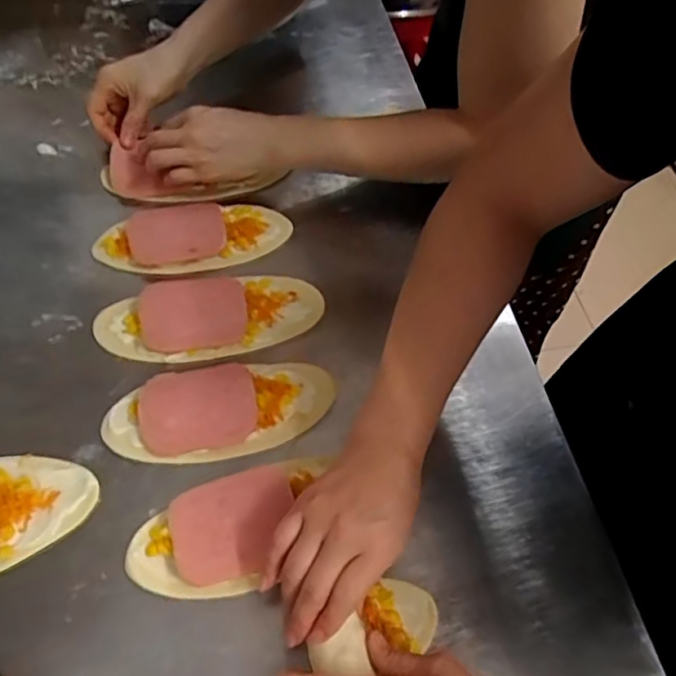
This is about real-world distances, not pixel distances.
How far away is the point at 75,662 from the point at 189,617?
8.1 centimetres

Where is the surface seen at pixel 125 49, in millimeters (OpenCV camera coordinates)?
(-296, -401, 822)

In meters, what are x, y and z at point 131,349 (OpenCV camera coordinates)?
(-0.188, 0.010, 0.539)

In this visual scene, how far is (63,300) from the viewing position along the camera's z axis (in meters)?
0.578

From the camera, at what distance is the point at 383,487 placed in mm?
402

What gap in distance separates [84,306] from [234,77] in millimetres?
413

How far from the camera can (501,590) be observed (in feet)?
1.492

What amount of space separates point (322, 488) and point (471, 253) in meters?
0.190

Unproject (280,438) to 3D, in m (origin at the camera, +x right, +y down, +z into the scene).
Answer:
(-0.049, 0.085, 0.504)

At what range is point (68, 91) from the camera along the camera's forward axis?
742mm

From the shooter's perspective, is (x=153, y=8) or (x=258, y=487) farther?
(x=153, y=8)

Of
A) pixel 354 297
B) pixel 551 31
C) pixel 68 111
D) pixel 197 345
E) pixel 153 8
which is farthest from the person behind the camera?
pixel 153 8

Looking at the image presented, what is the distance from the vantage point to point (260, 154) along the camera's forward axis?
1.926ft

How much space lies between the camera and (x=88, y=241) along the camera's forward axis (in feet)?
2.086

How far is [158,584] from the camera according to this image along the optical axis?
43.6cm

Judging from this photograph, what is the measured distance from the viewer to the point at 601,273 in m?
0.875

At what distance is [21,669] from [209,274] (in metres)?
0.357

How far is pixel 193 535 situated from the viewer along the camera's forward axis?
1.452 feet

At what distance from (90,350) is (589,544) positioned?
18.19 inches

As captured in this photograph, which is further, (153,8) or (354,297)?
(153,8)

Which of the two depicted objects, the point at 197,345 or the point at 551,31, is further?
the point at 197,345

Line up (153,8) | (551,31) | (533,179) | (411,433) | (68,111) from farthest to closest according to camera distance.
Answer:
1. (153,8)
2. (68,111)
3. (551,31)
4. (411,433)
5. (533,179)

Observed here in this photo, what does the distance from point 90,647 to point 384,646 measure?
210 millimetres
